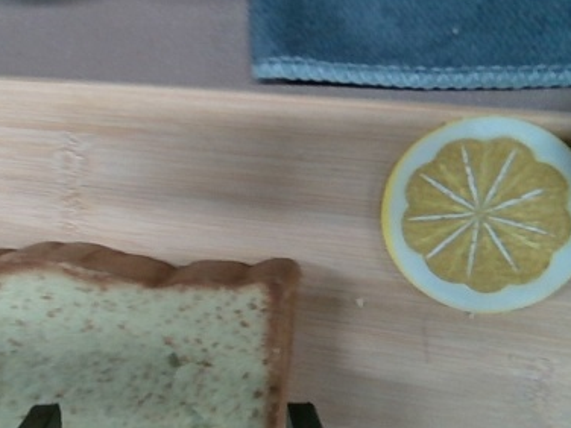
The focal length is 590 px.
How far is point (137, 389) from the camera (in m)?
0.20
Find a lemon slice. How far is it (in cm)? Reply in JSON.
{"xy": [491, 202], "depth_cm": 16.9}
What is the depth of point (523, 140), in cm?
16.3
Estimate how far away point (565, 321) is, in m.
0.17
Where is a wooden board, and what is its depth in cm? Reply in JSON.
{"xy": [444, 396], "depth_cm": 18.8}
